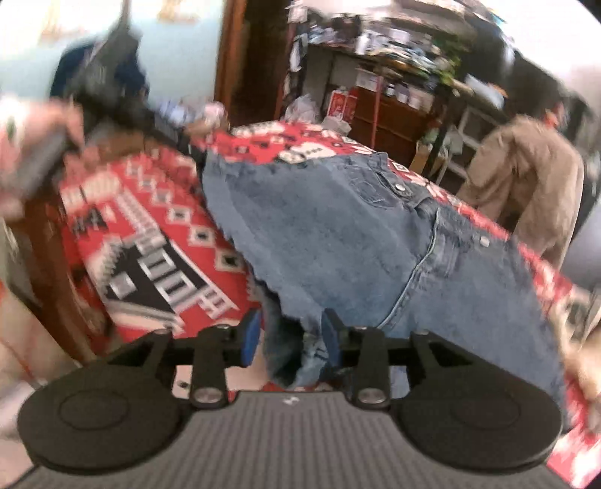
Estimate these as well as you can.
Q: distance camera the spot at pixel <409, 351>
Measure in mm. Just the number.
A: 81
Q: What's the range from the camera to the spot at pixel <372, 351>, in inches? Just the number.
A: 3.0
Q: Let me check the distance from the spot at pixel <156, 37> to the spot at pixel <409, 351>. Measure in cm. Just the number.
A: 167.9
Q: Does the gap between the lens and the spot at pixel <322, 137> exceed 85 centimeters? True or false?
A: False.
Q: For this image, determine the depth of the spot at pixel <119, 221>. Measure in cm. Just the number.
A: 26.9
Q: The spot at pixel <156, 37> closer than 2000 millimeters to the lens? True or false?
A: True.
